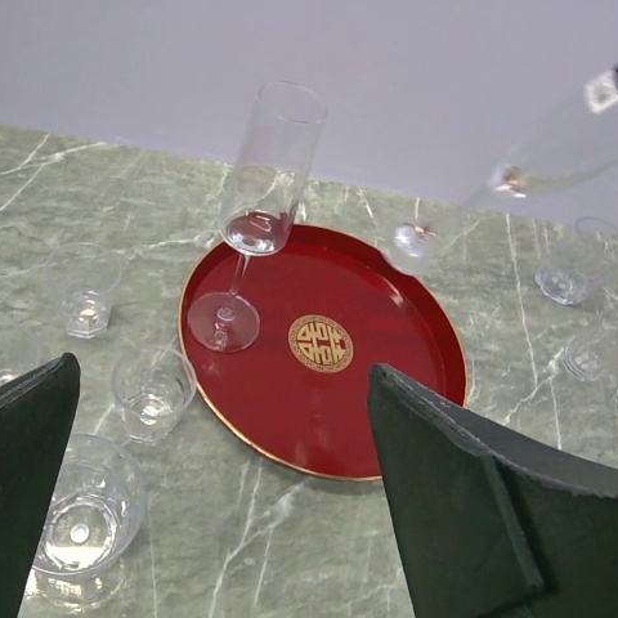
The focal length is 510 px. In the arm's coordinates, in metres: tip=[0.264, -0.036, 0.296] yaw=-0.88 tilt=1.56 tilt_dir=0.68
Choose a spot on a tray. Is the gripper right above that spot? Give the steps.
Tray: at (346, 415)
Spot straight below the gripper: (141, 573)
Error right in the image ~ 0.174 m
Error up in the image ~ 0.145 m
Image right, in the arm's axes = (cos(yaw), sin(yaw)) = (cos(-0.88), sin(-0.88)) = (0.637, -0.771)
Image up, in the arm's axes = (-sin(yaw), cos(yaw)) = (0.771, 0.637)
Move = error right * image right + error up * image up = 0.174 * (0.637, -0.771) + 0.145 * (0.771, 0.637) = (0.223, -0.042) m
Target = tip + move = (0.264, -0.036) + (0.223, -0.042) = (0.487, -0.078) m
Distance to move = sqrt(0.223**2 + (-0.042)**2) = 0.227 m
Lined up (within 0.02 m)? 0.227 >= 0.02, so no
